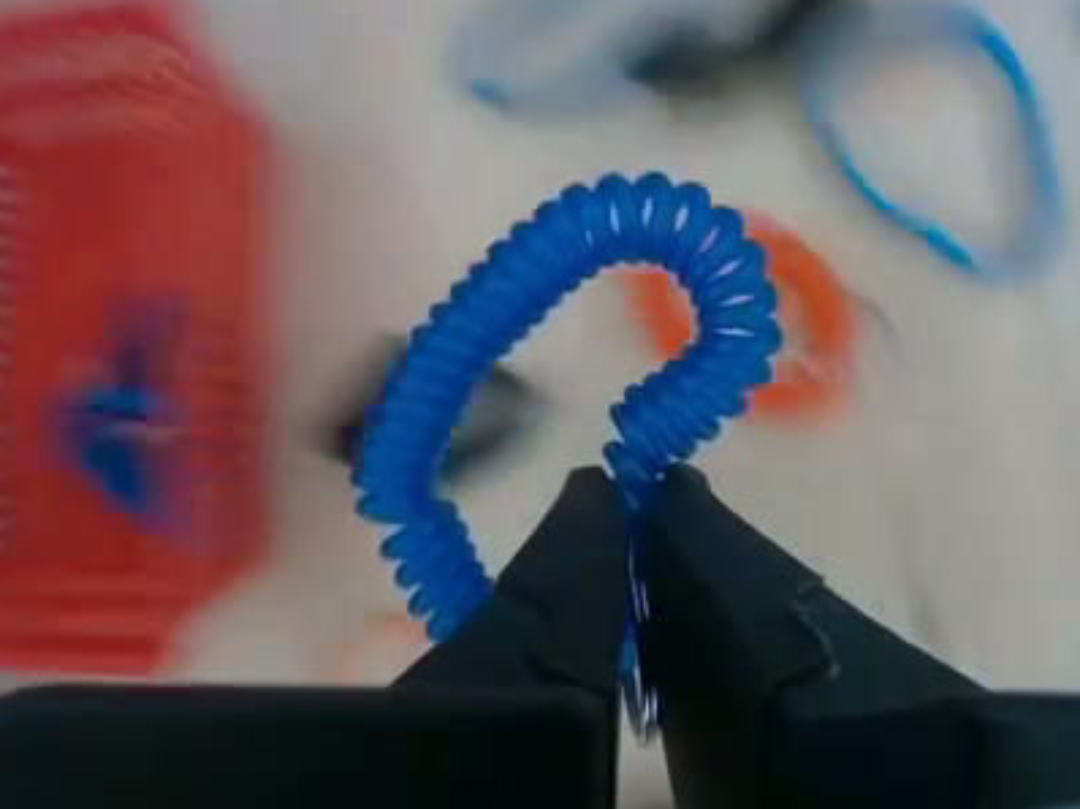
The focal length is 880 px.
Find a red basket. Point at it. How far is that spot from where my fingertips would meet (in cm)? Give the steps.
Where the fingertips would meet: at (626, 512), depth ≈ 11.0 cm
Red basket: at (28, 509), depth ≈ 25.9 cm
Forward = object depth − fingertip depth = 25.9 − 11.0 = 14.9 cm
Right of the fingertips ≈ -16.3 cm
Down from the fingertips ≈ 2.5 cm
Straight-line distance = √(forward² + right² + down²) = √(14.9² + (-16.3)² + 2.5²) = 22.2 cm
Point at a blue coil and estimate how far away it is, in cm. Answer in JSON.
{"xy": [625, 223], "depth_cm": 10.4}
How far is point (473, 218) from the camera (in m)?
0.236
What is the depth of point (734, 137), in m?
0.222
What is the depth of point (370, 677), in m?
0.232
